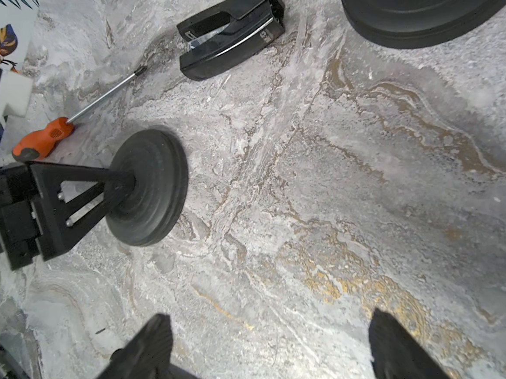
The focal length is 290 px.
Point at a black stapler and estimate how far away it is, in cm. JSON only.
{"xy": [235, 28], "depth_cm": 24.3}
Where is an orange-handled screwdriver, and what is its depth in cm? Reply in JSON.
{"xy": [35, 145], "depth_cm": 40.2}
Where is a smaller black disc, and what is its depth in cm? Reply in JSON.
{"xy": [143, 218], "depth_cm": 27.1}
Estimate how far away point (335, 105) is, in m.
0.214
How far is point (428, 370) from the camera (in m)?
0.069
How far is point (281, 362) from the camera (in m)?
0.196
